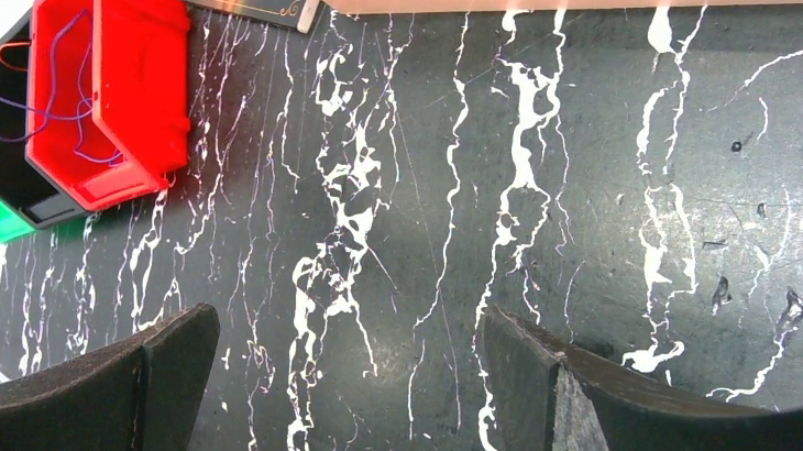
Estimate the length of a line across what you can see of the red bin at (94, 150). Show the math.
Actual size ~ 13.3 cm
Edges: (29, 100), (186, 100)
Apparent size = 186 - 29 = 157 px
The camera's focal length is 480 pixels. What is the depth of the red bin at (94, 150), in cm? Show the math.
Depth = focal length * actual size / apparent size = 480 * 13.3 / 157 = 40.7 cm
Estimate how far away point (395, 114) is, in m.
0.275
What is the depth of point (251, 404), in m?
0.331
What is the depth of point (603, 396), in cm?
7.6
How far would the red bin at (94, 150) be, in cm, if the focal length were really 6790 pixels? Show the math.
Depth = focal length * actual size / apparent size = 6790 * 13.3 / 157 = 575.2 cm
